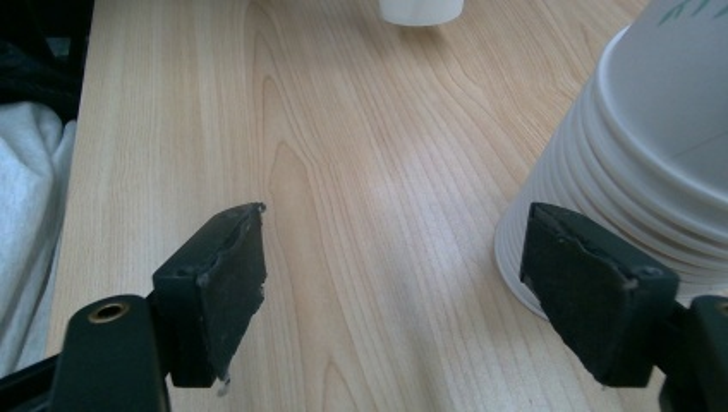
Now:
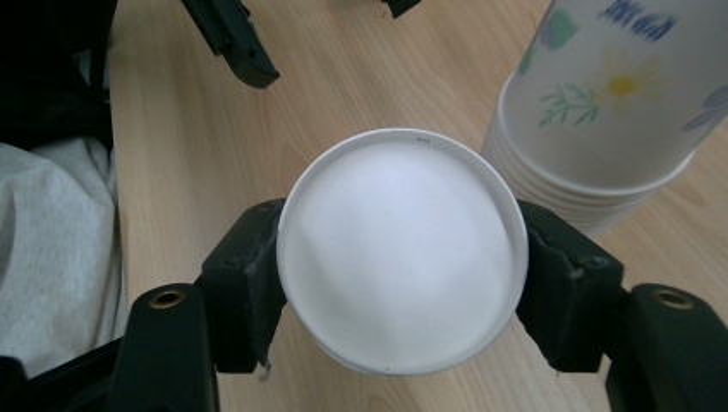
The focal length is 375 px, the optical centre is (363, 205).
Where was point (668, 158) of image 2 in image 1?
out of view
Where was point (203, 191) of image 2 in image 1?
[173, 183]
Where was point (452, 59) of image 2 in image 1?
[489, 65]
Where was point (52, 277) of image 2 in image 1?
out of view
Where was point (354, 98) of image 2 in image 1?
[370, 96]
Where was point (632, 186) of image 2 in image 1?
out of view
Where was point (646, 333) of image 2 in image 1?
on the gripper
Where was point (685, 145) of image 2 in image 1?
out of view
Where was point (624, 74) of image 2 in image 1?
out of view
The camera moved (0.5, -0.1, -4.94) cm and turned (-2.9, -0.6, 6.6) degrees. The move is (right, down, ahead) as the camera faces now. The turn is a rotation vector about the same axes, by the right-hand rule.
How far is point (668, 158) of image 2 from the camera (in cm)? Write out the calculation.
In image 1: out of view, so can't triangulate
Estimated depth ≈ 11.1 cm
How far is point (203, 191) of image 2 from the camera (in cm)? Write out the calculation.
In image 1: (173, 183)
Lens distortion: small
With the camera's turn undone = (173, 183) rotated by (2.9, 0.6, -6.6) degrees = (175, 186)
Shift in x = 175 − 203 = -28 px
Pixels from centre = 175 − 363 = -188 px
Depth = (focal length × move right − pixels from centre × move ahead) / shift = (375 × 0.5 − (-188) × (-4.94)) / (-28) = (187.5 − 928.72) / (-28) = -741.22 / (-28) = 26.5 cm
